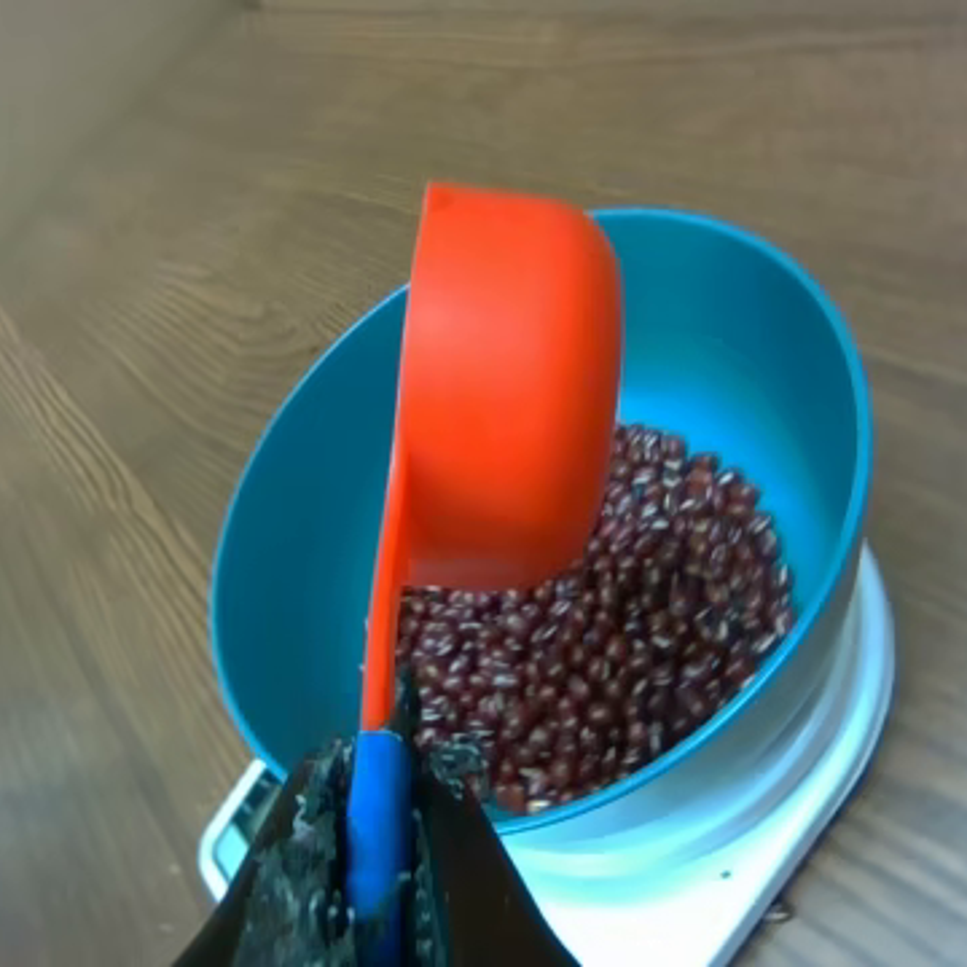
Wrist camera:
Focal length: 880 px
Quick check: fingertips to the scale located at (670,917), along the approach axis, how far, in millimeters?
76 millimeters.
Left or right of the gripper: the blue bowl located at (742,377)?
Right.
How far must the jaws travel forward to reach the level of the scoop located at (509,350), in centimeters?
3.6 centimeters.
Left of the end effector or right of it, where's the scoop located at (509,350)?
Right.
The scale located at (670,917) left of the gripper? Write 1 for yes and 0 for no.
0
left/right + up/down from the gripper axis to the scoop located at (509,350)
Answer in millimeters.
Right 13 millimeters, up 40 millimeters.
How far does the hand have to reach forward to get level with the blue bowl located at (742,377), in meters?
0.153 meters.
